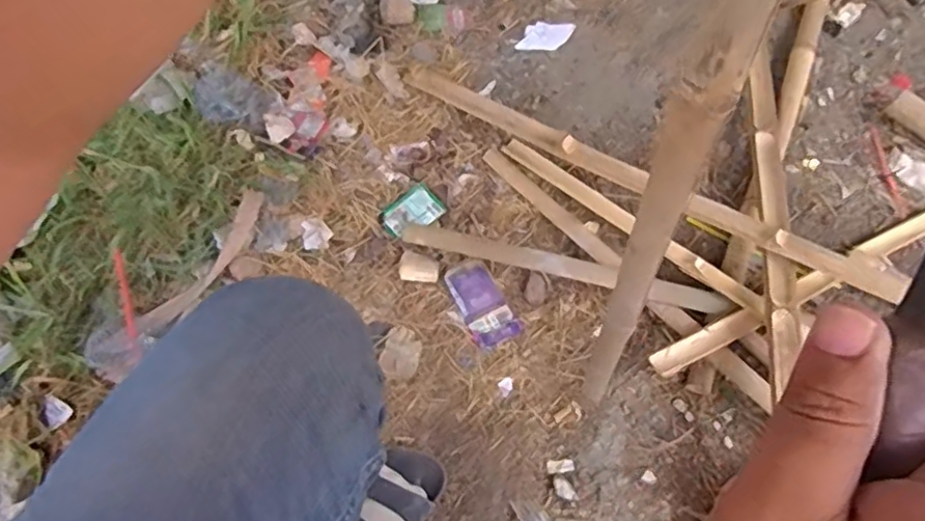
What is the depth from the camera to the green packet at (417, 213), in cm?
100.8
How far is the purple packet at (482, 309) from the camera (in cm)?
95.0
